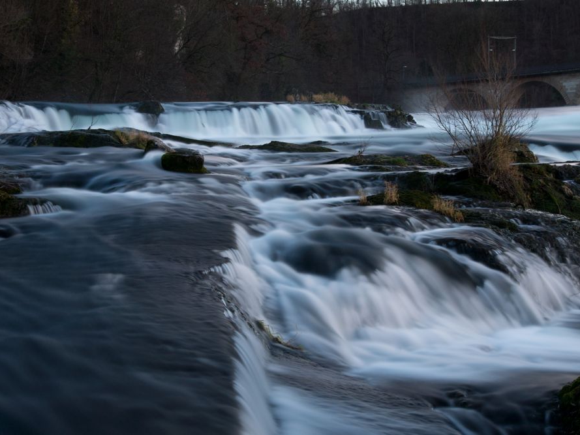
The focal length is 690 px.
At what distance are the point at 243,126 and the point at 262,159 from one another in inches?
421

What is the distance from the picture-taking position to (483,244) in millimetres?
8443

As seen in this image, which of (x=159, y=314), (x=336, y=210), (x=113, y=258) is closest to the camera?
(x=159, y=314)

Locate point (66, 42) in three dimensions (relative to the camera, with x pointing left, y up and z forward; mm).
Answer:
(10010, 7873, 30902)

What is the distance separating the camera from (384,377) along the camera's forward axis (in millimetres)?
5278

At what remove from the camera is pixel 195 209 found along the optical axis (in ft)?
29.2

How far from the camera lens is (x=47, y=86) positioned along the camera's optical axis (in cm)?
2989

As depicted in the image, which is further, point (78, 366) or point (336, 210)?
point (336, 210)

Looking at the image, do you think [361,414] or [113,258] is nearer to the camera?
[361,414]

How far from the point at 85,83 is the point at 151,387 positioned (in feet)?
98.6

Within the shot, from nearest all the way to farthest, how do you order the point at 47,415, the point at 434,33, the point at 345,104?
the point at 47,415
the point at 345,104
the point at 434,33

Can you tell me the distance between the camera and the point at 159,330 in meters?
4.55

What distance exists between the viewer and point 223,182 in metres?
11.6

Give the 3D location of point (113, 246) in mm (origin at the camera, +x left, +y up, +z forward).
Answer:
(1761, -287, 6883)

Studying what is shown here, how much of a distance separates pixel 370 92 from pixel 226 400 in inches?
2220

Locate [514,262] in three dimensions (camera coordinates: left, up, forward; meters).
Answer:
(-2.70, -0.54, 8.26)

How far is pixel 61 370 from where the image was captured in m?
3.91

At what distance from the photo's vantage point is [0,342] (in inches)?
167

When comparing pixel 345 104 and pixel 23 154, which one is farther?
pixel 345 104

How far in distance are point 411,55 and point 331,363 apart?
69408 millimetres

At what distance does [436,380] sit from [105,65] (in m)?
29.8

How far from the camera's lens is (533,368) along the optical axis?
5.55 m

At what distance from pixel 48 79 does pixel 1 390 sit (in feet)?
94.5
